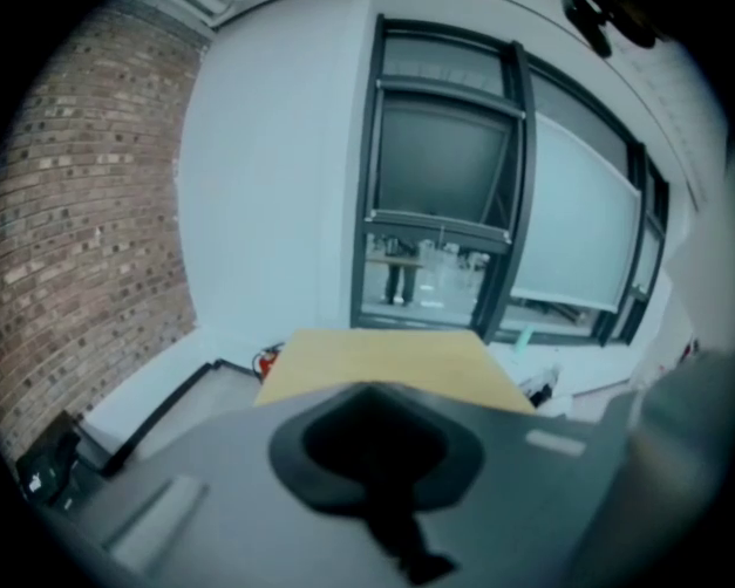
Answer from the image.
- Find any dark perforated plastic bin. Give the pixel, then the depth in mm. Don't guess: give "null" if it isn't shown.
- null
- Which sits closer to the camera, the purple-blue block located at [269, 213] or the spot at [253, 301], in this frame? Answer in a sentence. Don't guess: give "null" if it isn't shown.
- null
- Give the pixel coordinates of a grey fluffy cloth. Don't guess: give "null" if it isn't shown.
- null
